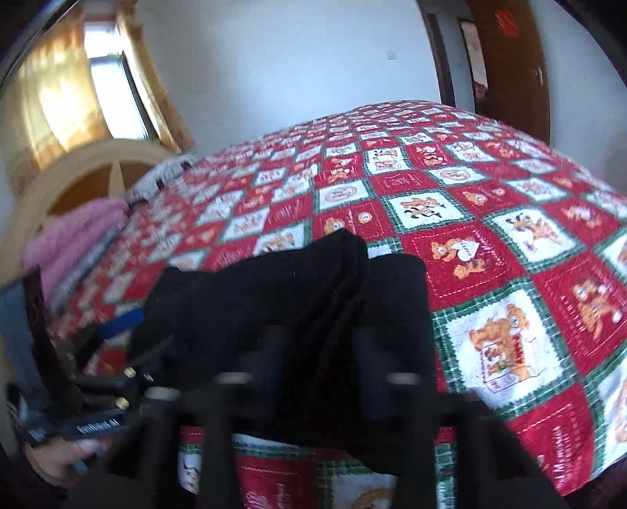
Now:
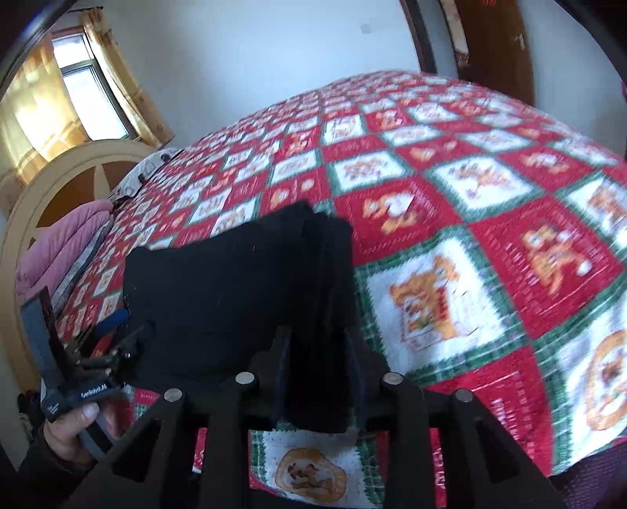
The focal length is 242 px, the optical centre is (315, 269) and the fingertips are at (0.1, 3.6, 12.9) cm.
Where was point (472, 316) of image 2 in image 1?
[540, 360]
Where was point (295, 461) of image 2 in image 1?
[373, 502]
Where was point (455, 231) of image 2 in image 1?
[522, 282]
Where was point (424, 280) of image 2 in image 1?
[500, 327]
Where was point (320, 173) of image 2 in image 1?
[376, 206]
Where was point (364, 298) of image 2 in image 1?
[446, 343]
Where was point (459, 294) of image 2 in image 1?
[529, 340]
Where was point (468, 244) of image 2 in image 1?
[533, 296]
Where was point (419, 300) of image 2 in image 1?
[497, 345]
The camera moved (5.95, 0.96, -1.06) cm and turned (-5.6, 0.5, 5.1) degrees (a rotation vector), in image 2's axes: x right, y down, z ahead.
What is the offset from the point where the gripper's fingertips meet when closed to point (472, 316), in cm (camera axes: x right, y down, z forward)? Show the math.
Same point in image 1: (540, 360)
Lens distortion: too large to triangulate
Depth ≈ 11.0 cm
Right of the camera ≈ 8.6 cm
Down from the camera ≈ 2.6 cm
Offset = (right, down, depth) - fingertips = (8.6, 2.6, 11.0) - (0.1, 3.6, 12.9) = (8.5, -1.0, -1.9) cm
If I closed now, would that point be between the fingertips? no
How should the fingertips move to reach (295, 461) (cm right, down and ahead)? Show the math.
Same point in image 1: (373, 502)
Lens distortion: too large to triangulate
Depth ≈ 11.5 cm
Right of the camera ≈ -1.3 cm
Down from the camera ≈ 12.0 cm
Offset = (right, down, depth) - fingertips = (-1.3, 12.0, 11.5) - (0.1, 3.6, 12.9) = (-1.4, 8.4, -1.4) cm
If I closed now, would that point be between the fingertips? no
